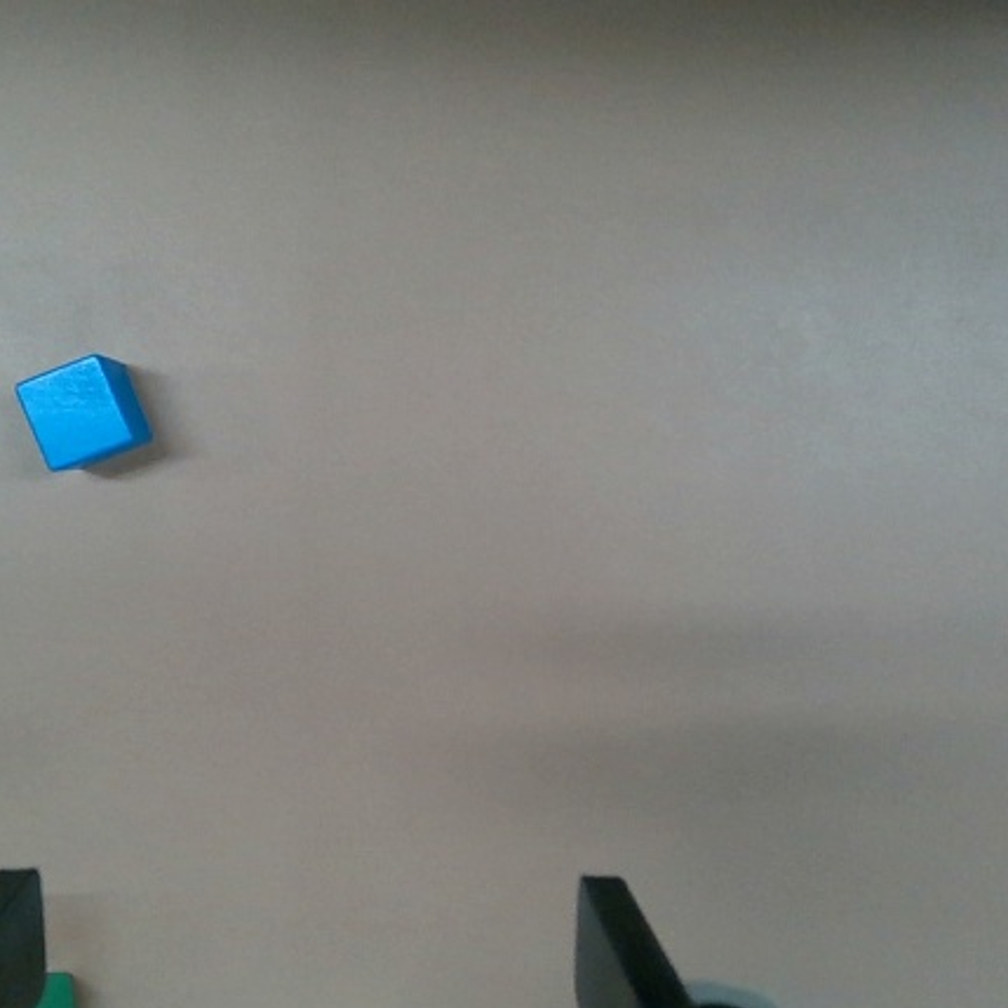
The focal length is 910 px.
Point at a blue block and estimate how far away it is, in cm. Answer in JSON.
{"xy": [83, 410], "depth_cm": 47.5}
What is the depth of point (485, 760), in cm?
56.5
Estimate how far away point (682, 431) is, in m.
0.538
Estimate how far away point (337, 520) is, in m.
0.540
